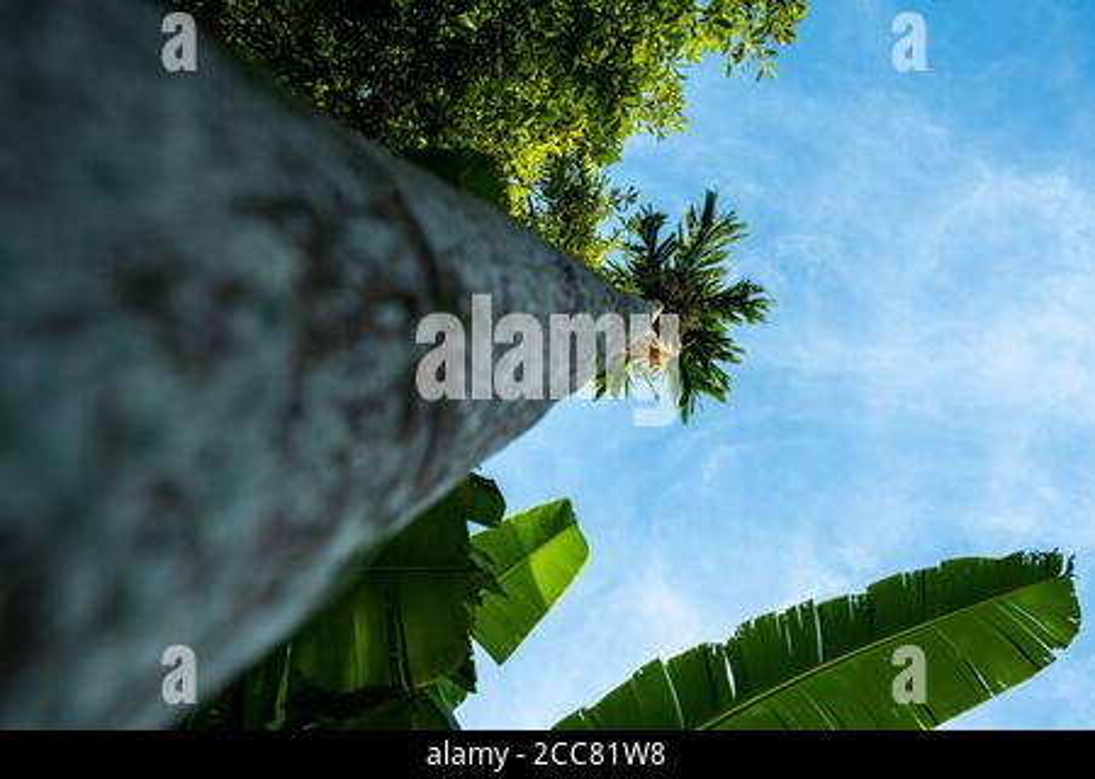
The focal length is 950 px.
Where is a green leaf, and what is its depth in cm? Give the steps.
Position in the image: (857, 656)
Opposite edges: (560, 724), (1076, 602)
Size in the image = sqrt((1076 - 560)^2 + (724 - 602)^2) = 530 px
True size: about 150.0 cm
Distance = focal length * true size / size in the image = 950 * 150.0 / 530 = 268.9 cm
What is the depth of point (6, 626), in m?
0.857
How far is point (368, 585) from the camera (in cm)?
254.7
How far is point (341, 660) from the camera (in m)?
2.525
